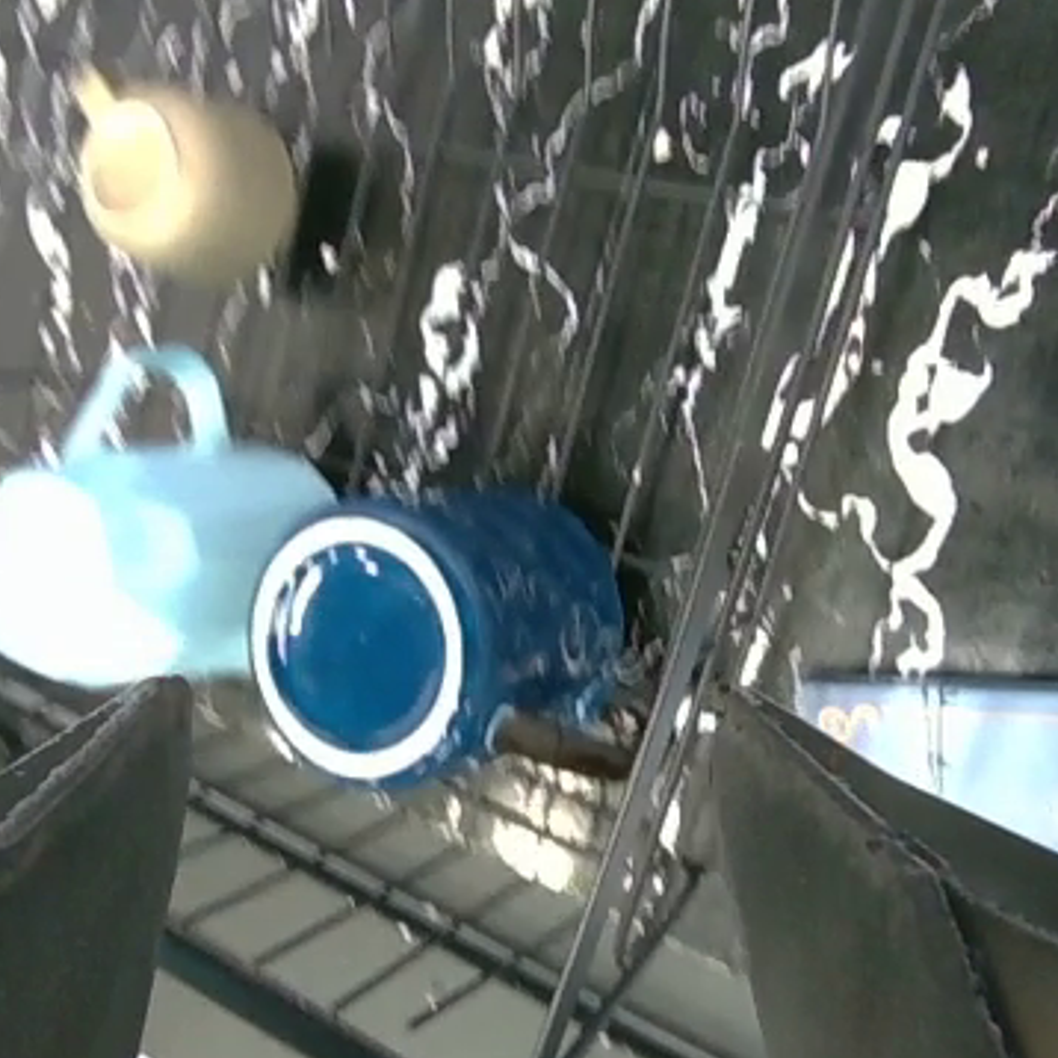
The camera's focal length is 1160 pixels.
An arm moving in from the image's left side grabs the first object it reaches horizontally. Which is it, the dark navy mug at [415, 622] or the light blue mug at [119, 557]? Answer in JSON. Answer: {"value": "the light blue mug"}
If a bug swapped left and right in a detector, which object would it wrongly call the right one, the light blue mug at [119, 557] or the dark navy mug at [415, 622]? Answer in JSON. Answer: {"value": "the light blue mug"}
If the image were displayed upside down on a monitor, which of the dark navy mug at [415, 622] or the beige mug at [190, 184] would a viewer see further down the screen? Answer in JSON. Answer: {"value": "the beige mug"}
